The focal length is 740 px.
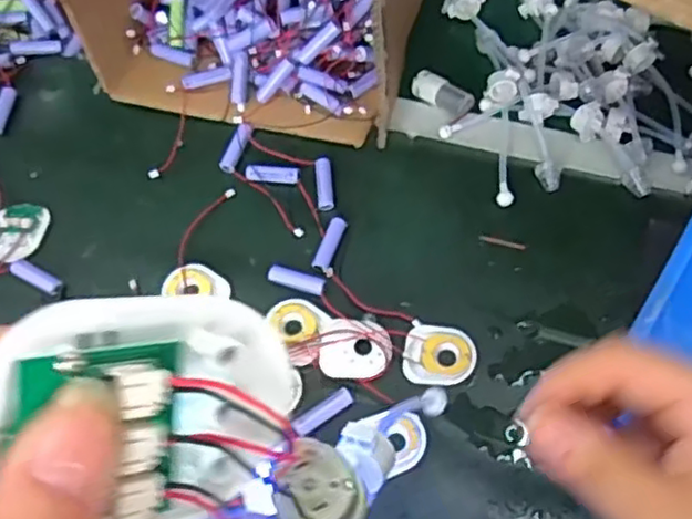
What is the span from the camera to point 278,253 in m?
0.679

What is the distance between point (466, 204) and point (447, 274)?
0.244ft

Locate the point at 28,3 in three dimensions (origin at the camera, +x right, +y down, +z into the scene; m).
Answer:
(-0.343, -0.279, 0.825)

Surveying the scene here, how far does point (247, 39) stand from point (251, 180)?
146 millimetres

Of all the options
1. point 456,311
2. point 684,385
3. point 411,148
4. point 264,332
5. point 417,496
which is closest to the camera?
point 264,332

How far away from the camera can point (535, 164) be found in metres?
0.678

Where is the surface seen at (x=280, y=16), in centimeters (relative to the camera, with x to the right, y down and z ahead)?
(-6.2, -23.8, 71.8)

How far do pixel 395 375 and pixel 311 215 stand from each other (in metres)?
0.178

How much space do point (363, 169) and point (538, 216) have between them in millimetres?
173

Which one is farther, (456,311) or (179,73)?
(179,73)

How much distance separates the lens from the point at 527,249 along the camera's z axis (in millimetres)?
653

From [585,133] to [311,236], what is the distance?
278 millimetres

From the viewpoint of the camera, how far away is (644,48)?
0.693 m

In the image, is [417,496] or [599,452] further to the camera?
[417,496]

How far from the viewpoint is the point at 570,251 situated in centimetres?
65.1

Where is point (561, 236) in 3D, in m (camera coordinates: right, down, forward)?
(0.198, -0.021, 0.657)

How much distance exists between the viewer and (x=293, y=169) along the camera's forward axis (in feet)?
2.326

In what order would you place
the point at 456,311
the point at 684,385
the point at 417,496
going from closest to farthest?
1. the point at 684,385
2. the point at 417,496
3. the point at 456,311

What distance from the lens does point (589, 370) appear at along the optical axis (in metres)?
0.234

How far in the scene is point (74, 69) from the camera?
0.814m

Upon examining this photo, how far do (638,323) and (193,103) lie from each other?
0.483m

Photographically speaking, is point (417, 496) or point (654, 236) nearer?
point (417, 496)

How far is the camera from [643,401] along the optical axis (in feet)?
0.722
